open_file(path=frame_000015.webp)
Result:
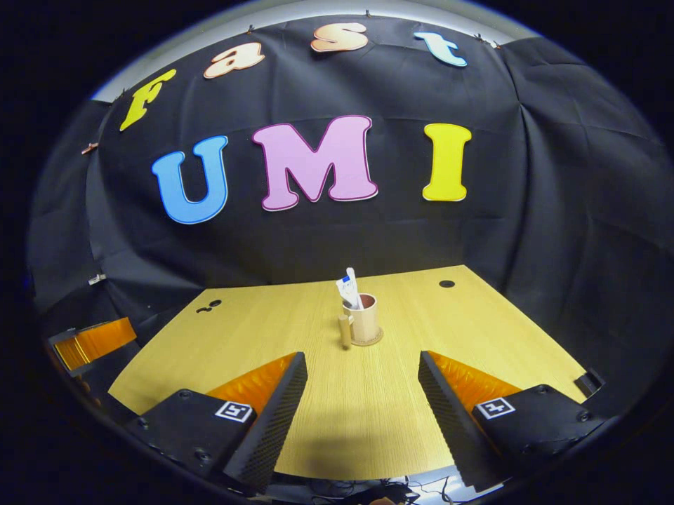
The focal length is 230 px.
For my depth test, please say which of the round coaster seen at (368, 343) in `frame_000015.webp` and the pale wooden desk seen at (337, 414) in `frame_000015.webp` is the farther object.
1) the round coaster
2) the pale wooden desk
1
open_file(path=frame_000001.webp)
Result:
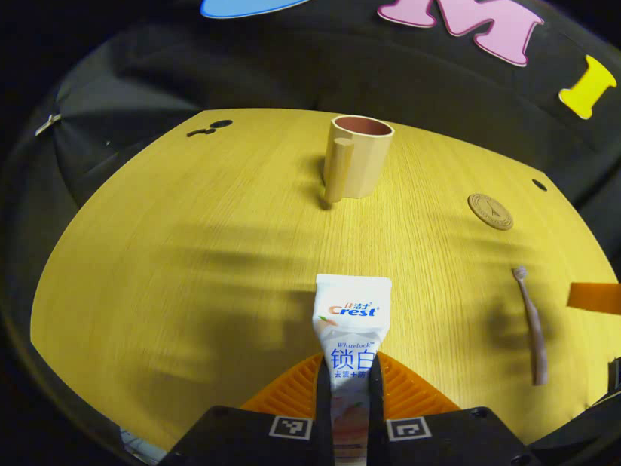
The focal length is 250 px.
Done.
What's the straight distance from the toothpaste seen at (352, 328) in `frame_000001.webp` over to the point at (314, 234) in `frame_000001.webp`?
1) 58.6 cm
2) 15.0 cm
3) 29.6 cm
2
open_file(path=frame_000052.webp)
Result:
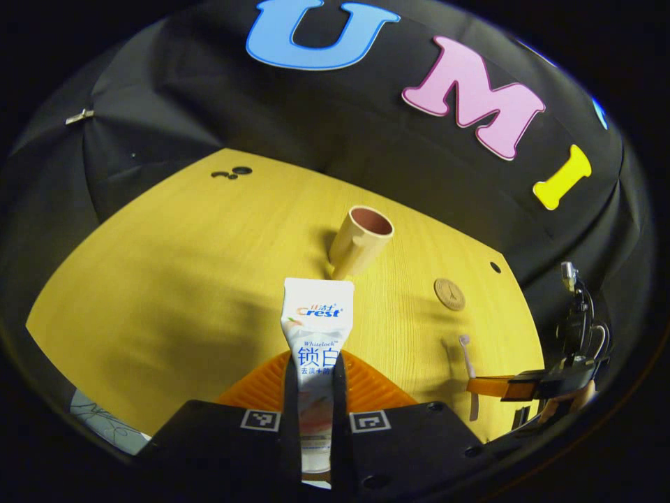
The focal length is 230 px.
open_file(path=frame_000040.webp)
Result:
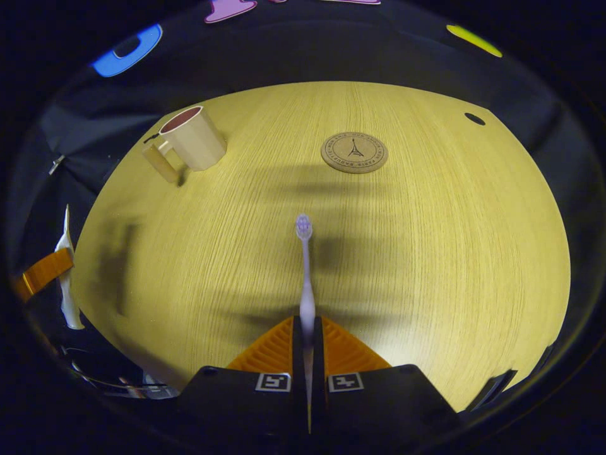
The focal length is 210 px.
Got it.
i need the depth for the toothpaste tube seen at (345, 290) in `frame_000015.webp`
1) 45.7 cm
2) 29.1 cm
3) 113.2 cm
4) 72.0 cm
1
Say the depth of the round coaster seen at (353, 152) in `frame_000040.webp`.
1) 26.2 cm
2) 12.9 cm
1
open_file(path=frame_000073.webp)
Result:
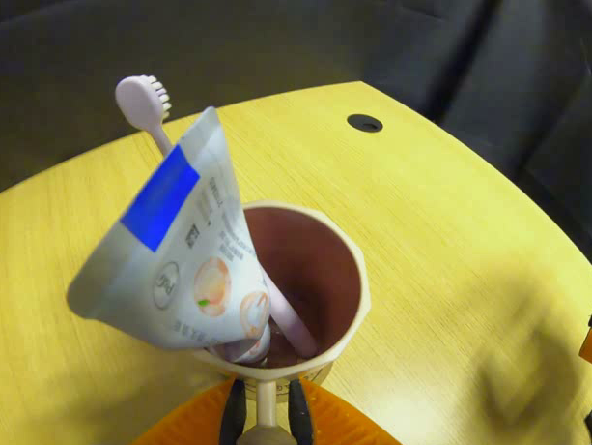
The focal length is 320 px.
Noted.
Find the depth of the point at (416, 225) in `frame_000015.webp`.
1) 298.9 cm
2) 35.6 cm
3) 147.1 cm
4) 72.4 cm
4
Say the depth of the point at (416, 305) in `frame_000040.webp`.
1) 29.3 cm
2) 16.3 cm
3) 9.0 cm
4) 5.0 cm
2
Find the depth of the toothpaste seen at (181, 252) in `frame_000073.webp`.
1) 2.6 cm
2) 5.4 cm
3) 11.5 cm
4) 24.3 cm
2
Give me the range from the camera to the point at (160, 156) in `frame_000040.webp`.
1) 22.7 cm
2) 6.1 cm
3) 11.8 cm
1
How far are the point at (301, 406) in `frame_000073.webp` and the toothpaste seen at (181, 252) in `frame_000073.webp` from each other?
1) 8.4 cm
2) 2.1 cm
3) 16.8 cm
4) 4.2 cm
1
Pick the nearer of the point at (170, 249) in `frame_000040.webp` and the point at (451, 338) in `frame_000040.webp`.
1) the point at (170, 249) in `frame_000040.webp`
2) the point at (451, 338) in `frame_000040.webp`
2
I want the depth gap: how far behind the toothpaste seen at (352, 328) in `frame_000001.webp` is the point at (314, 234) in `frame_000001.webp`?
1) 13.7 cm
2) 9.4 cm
1
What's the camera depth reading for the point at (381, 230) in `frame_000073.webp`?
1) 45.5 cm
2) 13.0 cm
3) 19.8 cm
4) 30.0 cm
4
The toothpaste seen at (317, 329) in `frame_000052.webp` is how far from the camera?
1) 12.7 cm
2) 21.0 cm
1
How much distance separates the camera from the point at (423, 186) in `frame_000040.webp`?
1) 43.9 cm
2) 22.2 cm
2
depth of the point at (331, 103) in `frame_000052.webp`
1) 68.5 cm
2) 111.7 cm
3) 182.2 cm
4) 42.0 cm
4
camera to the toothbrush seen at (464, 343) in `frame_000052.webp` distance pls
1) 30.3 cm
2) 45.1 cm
1
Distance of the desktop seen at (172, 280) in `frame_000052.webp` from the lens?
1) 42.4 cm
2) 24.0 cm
2
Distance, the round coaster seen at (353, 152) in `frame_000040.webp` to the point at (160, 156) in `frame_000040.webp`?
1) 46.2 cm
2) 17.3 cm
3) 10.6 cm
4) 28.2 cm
4
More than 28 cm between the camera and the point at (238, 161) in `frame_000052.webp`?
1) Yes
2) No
1
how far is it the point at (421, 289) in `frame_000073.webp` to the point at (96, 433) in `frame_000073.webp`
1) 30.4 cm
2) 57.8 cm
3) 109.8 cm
1
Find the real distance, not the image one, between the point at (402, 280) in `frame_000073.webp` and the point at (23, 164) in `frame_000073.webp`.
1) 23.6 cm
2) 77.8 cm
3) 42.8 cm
3
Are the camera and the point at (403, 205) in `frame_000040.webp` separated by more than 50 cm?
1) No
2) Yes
1
